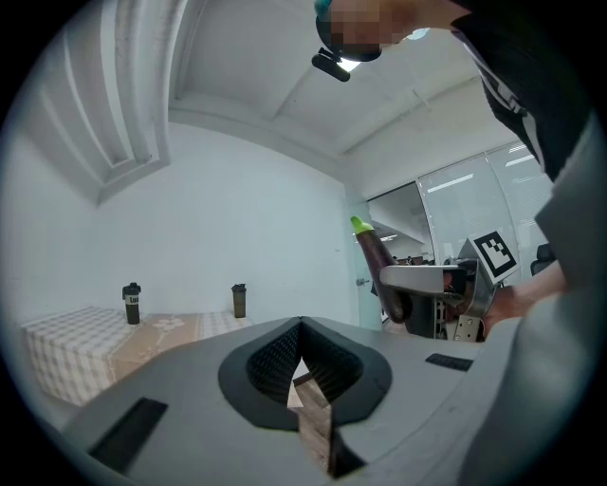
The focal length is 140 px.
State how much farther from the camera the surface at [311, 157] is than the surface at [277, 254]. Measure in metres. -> Looks like 0.75 m.
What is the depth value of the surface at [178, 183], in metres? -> That's 0.83 m.
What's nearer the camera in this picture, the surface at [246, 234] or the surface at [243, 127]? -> Should be the surface at [246, 234].
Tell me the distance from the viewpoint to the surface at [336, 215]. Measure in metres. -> Close to 1.78 m.
